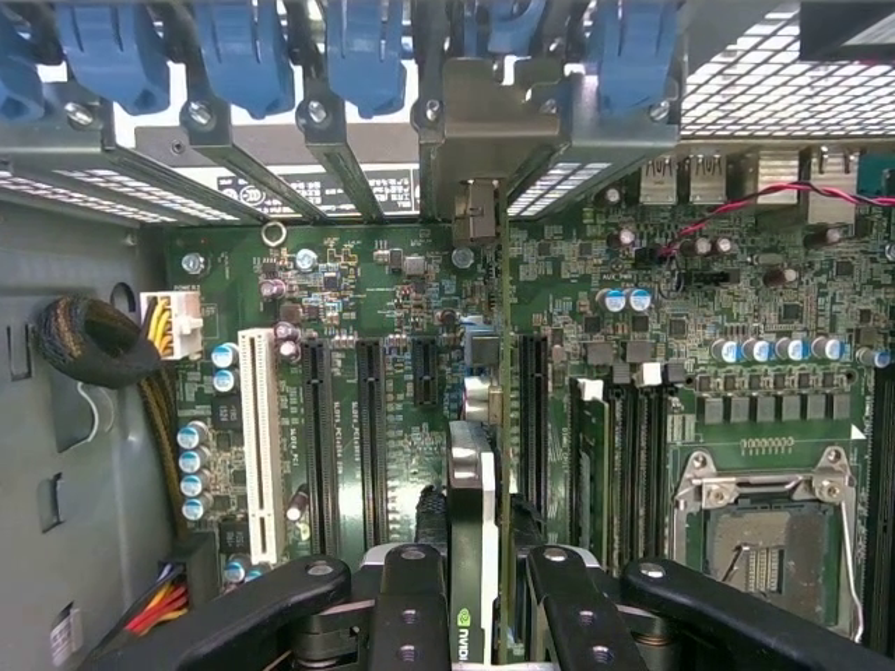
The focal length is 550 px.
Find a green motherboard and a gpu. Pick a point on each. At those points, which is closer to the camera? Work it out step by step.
Green motherboard: pixel (406, 301), depth ≈ 20.8 cm
Gpu: pixel (471, 559), depth ≈ 13.3 cm
Comparison: 13.3 < 20.8
Closer: gpu
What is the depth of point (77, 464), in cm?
16.1
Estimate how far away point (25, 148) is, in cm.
9.5
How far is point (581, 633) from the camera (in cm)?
7.8
